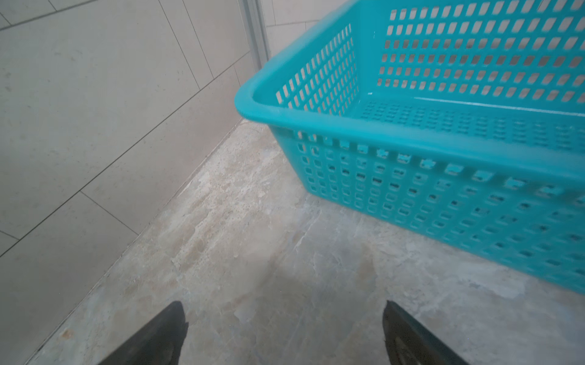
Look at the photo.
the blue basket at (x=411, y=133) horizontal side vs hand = Right
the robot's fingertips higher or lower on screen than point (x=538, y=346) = Higher
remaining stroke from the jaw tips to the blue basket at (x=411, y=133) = 1.2 in
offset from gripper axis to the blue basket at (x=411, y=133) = 2.3 in right and 2.7 in up
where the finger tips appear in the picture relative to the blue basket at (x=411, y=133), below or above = Below
